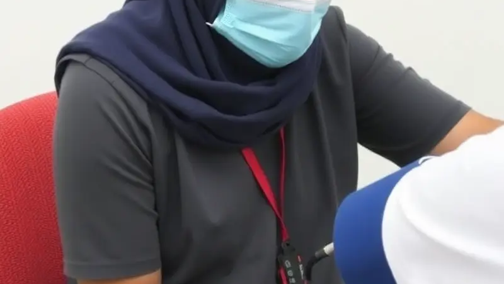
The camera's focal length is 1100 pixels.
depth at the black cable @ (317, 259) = 53.0 inches
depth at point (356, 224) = 41.6 inches
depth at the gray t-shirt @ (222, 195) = 52.4 inches
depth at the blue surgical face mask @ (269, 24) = 52.8 inches
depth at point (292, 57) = 54.3 inches
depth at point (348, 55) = 58.6 inches
